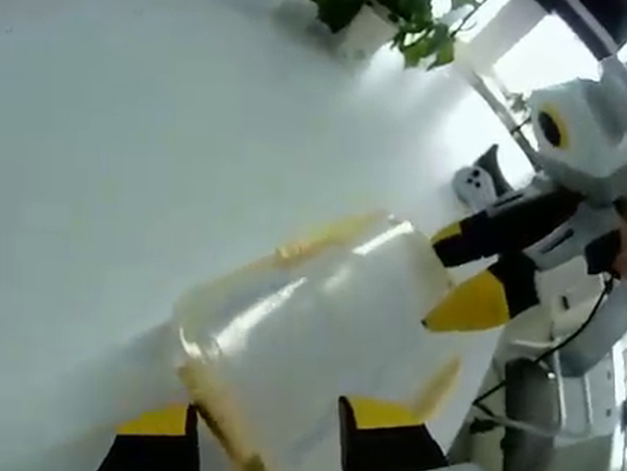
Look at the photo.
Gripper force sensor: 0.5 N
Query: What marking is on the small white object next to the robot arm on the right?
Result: Dark, face-like spots
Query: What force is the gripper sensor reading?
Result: The gripper force sensor reads 0.5 N.
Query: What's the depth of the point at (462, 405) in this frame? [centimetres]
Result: 27.6
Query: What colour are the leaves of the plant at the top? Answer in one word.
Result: Green
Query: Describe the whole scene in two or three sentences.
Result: A shiny, see-through object with yellowish edges is on a pale, smooth surface, with gripper fingertips along the bottom of the view. Another robot arm with a two-fingered gripper reaches in from the right. A leafy plant is at the top, and bright light comes in at the upper right.
